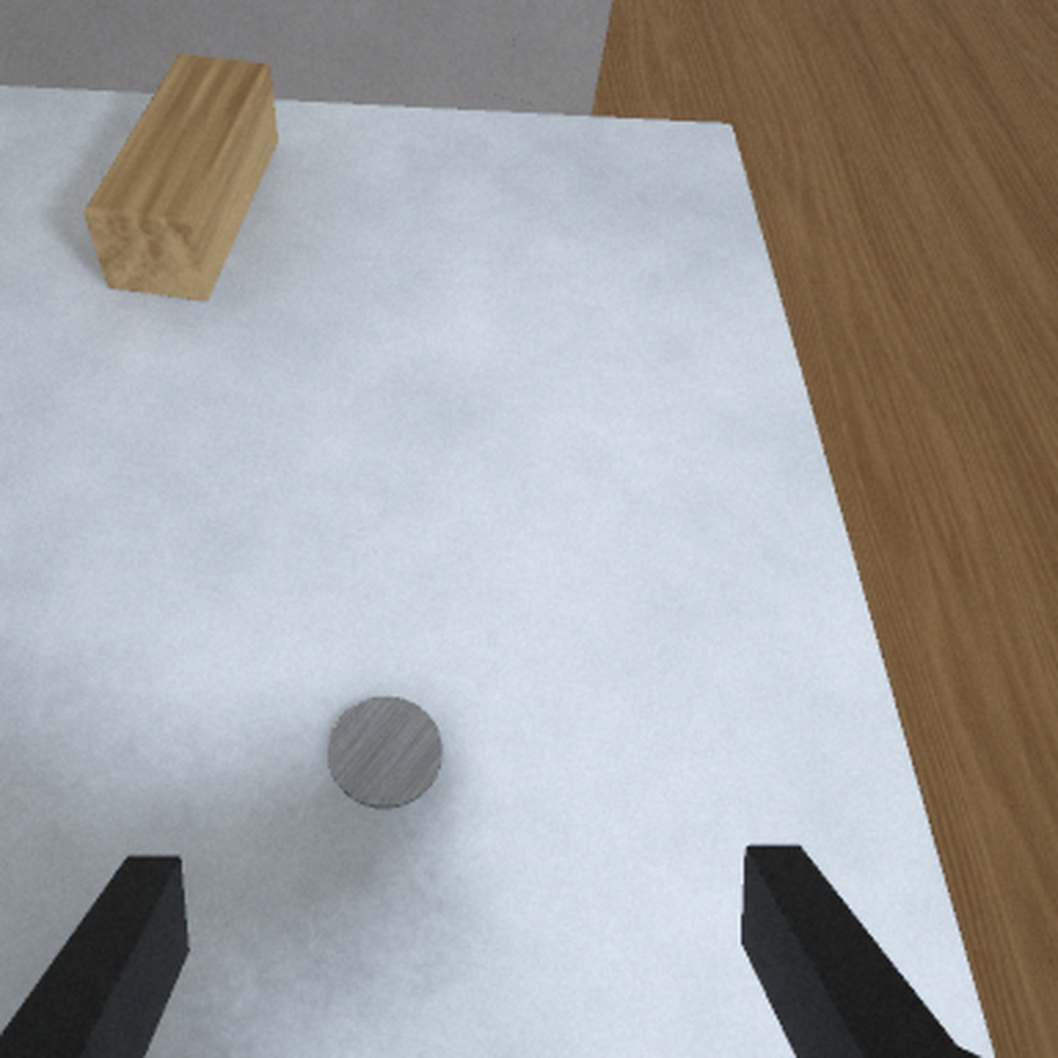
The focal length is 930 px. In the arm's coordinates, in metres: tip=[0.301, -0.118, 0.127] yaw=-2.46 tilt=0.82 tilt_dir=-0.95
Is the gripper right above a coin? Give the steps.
Coin: pixel (384, 753)
Where the gripper would land if lowered straight down: (440, 982)
Error right in the image ≈ -0.012 m
Error up in the image ≈ 0.046 m
Image right, in the arm's axes = (cos(yaw), sin(yaw)) = (cos(-2.46), sin(-2.46)) = (-0.777, -0.630)
Image up, in the arm's axes = (-sin(yaw), cos(yaw)) = (0.630, -0.777)
Move = error right × image right + error up × image up = -0.012 × (-0.777, -0.630) + 0.046 × (0.630, -0.777) = (0.038, -0.028) m
Goal = tip + move = (0.301, -0.118) + (0.038, -0.028) = (0.339, -0.146) m
Length of the move = √(0.038² + (-0.028)²) = 0.047 m
Lined up (within 0.02 m)? 0.047 ≥ 0.02, so no
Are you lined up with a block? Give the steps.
Block: pixel (185, 177)
Where the gripper would land if lowered straight down: (440, 982)
Error right in the image ≈ -0.074 m
Error up in the image ≈ 0.210 m
Image right, in the arm's axes = (cos(yaw), sin(yaw)) = (cos(-2.46), sin(-2.46)) = (-0.777, -0.630)
Image up, in the arm's axes = (-sin(yaw), cos(yaw)) = (0.630, -0.777)
Move = error right × image right + error up × image up = -0.074 × (-0.777, -0.630) + 0.210 × (0.630, -0.777) = (0.190, -0.117) m
Goal = tip + move = (0.301, -0.118) + (0.190, -0.117) = (0.491, -0.235) m
Length of the move = √(0.190² + (-0.117)²) = 0.223 m
Lined up (within 0.02 m)? 0.223 ≥ 0.02, so no
